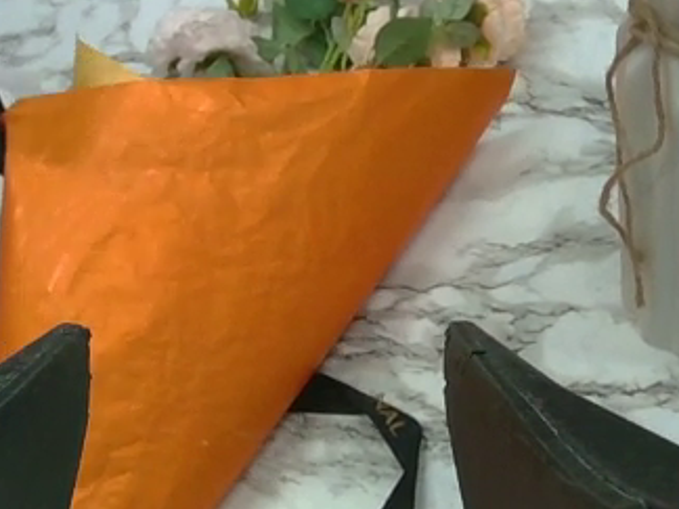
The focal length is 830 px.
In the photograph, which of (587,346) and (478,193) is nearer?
(587,346)

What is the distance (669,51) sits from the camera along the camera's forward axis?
0.896ft

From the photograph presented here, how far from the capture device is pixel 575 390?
44.0cm

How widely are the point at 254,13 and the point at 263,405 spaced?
348 mm

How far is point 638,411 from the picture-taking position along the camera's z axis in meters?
0.425

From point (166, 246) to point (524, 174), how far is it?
0.236 meters

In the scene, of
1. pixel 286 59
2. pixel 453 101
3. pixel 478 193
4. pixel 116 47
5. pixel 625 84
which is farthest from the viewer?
pixel 116 47

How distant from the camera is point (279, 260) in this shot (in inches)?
16.86

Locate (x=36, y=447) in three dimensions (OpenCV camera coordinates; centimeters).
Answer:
(-4.3, 2.8, 11.6)

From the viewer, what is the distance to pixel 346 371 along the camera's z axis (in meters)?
0.485

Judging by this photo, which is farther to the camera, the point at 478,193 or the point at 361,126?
the point at 478,193

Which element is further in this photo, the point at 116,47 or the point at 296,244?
the point at 116,47

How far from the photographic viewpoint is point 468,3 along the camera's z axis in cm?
53.8

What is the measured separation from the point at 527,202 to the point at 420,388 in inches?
5.34

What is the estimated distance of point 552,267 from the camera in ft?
1.582

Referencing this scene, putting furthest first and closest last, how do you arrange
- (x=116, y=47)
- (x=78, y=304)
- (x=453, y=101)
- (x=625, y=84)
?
(x=116, y=47)
(x=453, y=101)
(x=78, y=304)
(x=625, y=84)

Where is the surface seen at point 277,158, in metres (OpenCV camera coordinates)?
(-0.032, -0.050, 0.424)

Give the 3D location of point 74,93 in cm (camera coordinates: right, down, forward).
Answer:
(-13.6, -8.3, 41.4)

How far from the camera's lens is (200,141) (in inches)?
16.45

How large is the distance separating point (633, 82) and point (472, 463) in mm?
213

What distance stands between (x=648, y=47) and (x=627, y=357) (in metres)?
0.208

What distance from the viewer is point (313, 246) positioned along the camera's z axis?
43.4 centimetres

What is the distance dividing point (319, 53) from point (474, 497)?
51.9cm
